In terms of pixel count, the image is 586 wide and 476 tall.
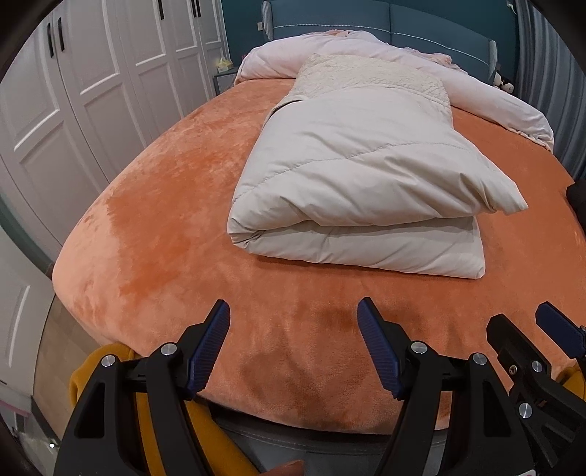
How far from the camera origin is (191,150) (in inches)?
15.34

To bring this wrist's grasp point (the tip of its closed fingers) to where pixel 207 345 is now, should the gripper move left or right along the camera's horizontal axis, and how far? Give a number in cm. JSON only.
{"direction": "left", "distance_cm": 3.5}

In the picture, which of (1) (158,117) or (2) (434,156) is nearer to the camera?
(2) (434,156)

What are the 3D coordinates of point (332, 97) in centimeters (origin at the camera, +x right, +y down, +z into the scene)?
(3.6, -14.6, 18.6)

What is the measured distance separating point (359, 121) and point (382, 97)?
0.208 feet

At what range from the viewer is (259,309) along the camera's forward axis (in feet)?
0.635

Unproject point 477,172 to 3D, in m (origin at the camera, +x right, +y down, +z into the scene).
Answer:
(0.132, -0.053, 0.117)

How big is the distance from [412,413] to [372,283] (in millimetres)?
164

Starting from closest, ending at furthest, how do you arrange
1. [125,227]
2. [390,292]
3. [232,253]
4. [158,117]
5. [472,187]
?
[472,187] → [390,292] → [232,253] → [125,227] → [158,117]

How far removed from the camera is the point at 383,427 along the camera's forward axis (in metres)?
0.122

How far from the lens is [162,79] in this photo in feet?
3.015

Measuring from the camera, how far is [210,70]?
132.6cm

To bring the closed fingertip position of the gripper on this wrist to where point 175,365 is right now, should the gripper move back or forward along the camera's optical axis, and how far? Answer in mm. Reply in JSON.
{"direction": "back", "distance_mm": 65}

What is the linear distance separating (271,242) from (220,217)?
0.108 metres

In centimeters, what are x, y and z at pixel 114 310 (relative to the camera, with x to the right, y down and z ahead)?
(-20.6, 7.4, 19.0)

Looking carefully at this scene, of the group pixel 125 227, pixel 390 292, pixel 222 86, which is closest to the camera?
pixel 390 292

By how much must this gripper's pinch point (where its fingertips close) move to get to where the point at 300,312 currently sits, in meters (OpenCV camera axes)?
(0.005, 0.023, 0.060)

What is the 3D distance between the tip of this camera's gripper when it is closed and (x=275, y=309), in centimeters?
6.8

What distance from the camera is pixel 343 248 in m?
0.183

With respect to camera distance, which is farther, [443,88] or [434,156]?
[443,88]

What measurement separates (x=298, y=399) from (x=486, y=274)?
0.791ft

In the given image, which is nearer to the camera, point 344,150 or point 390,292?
point 344,150

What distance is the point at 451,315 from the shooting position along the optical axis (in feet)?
0.564

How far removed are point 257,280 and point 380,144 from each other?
0.520 ft

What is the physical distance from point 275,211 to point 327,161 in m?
0.052

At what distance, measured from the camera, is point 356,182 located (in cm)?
14.2

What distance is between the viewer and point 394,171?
5.34 inches
